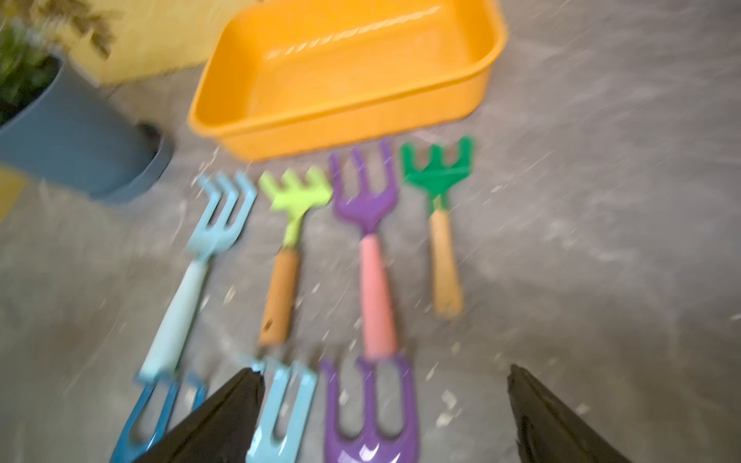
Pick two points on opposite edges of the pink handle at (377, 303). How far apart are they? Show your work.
True size: about 10.2 cm
Edge pixels: (373, 234), (381, 357)
Size in pixels = sqrt((381 - 373)^2 + (357 - 234)^2) = 123 px
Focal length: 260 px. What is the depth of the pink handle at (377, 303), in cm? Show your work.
Distance = focal length * true size / size in pixels = 260 * 10.2 / 123 = 21.6 cm
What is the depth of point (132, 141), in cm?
34.4
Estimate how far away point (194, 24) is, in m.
0.489
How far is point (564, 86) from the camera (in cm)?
29.5
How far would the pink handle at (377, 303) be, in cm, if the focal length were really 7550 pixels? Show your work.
Distance = focal length * true size / size in pixels = 7550 * 10.2 / 123 = 626.1 cm
